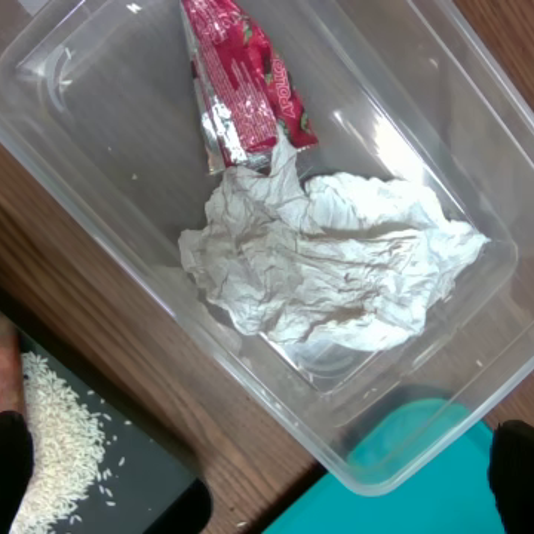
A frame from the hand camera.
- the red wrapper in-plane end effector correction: Left 0.3 inches, then up 1.5 inches.
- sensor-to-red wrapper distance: 10.7 inches.
